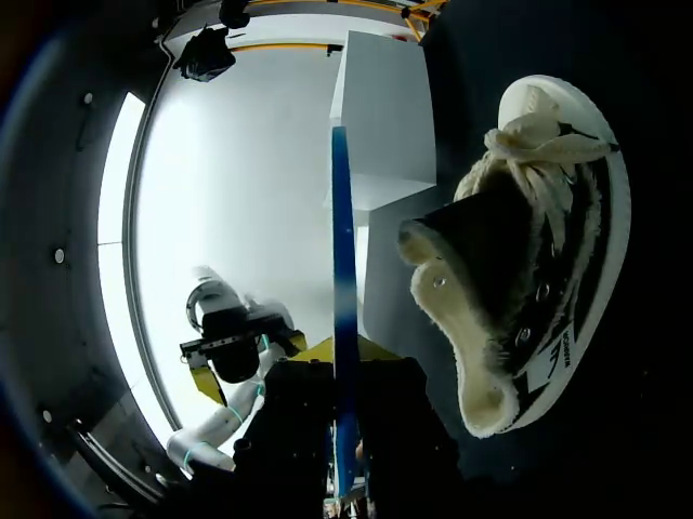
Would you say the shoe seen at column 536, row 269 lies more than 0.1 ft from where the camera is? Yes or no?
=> Yes
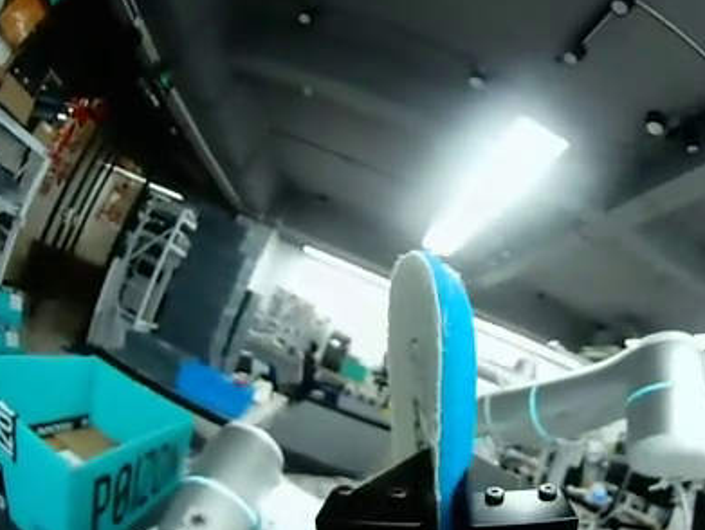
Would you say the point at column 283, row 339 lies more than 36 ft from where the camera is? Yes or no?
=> No
